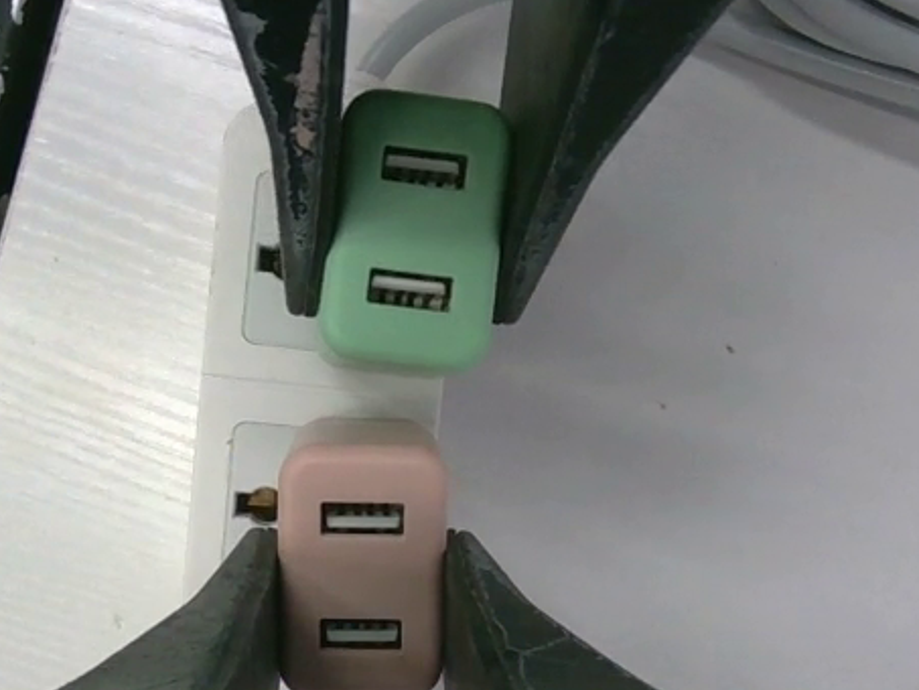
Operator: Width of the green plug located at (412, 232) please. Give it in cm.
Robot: roughly 2.4 cm
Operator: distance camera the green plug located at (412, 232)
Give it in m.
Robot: Close to 0.127 m.
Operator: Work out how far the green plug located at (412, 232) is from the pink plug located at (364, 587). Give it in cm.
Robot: I get 5.3 cm.
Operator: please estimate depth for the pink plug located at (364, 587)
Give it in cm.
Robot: 13.3 cm, roughly.
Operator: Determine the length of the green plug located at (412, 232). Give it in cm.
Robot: Approximately 4.0 cm.
